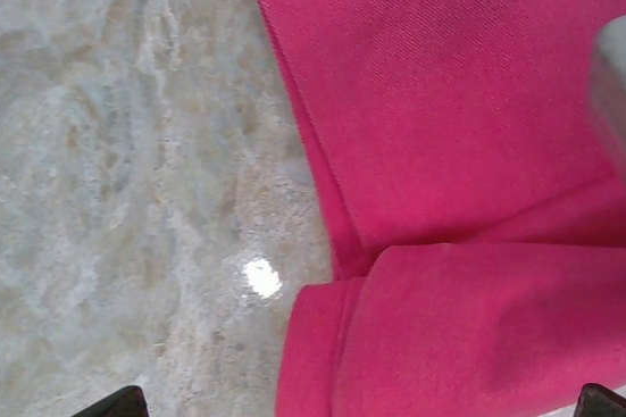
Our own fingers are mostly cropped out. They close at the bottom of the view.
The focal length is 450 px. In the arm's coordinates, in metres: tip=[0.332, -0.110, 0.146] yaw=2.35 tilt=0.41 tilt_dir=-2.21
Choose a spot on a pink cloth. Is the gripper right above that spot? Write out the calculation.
Pink cloth: at (437, 91)
Spot straight below the gripper: (374, 330)
Offset right in the image ~ 0.028 m
Offset up in the image ~ 0.101 m
Image right, in the arm's axes = (cos(yaw), sin(yaw)) = (cos(2.35), sin(2.35)) = (-0.703, 0.711)
Image up, in the arm's axes = (-sin(yaw), cos(yaw)) = (-0.711, -0.703)
Move = offset right * image right + offset up * image up = 0.028 * (-0.703, 0.711) + 0.101 * (-0.711, -0.703) = (-0.091, -0.051) m
New position = tip + move = (0.332, -0.110) + (-0.091, -0.051) = (0.241, -0.161) m
Length of the move = sqrt((-0.091)**2 + (-0.051)**2) = 0.104 m
Lined up (within 0.02 m)? 0.104 >= 0.02, so no
